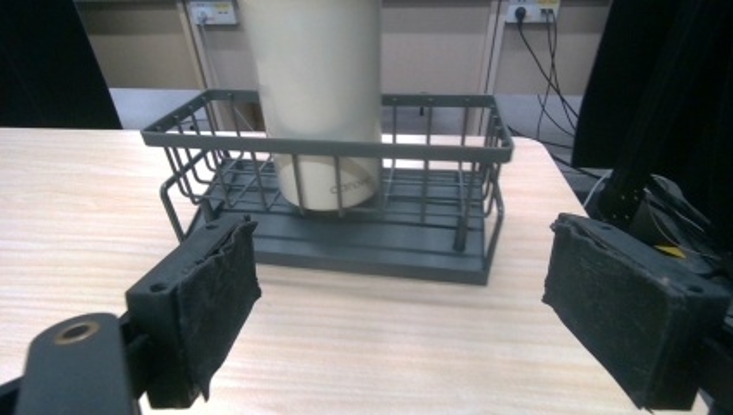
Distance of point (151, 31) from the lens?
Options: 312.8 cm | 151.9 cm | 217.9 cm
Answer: 151.9 cm
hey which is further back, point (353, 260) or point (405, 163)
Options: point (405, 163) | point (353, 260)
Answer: point (405, 163)
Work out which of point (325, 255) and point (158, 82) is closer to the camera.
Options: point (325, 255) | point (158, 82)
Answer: point (325, 255)
